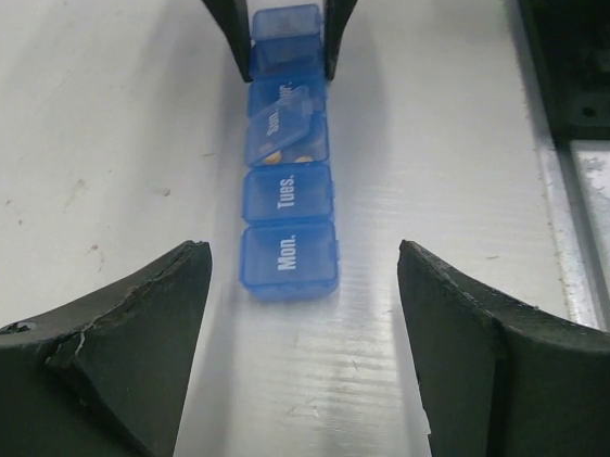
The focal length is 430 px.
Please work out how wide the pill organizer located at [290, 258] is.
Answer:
1.5 in
